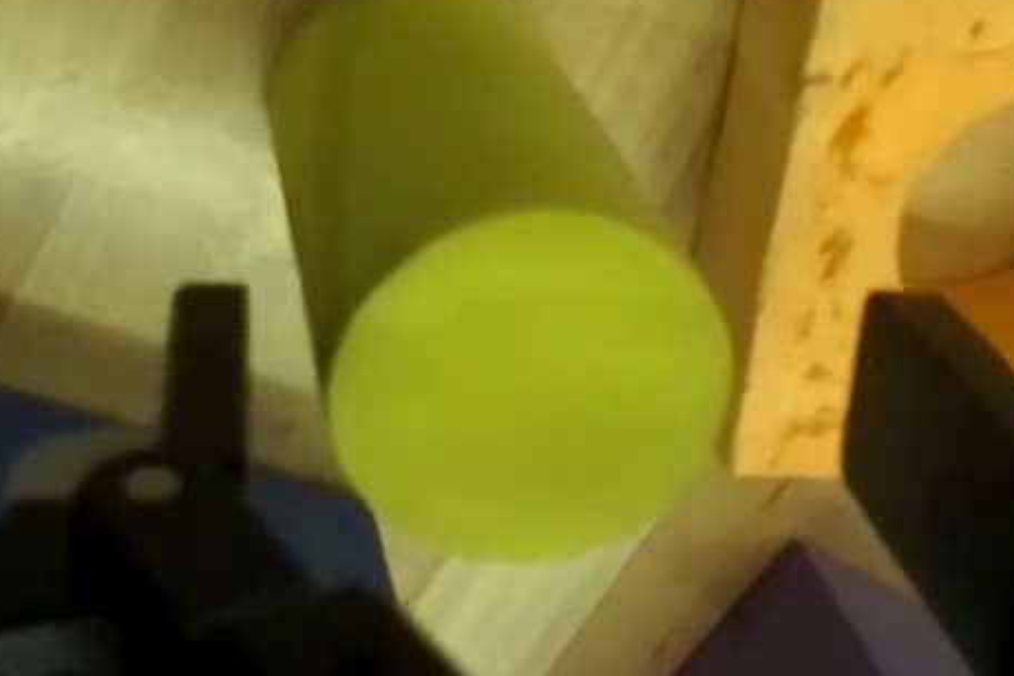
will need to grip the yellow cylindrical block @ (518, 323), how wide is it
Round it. About 0.03 m.
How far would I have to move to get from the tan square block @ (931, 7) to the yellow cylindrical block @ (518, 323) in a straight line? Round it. About 0.08 m.
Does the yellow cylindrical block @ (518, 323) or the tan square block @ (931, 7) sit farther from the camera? The tan square block.
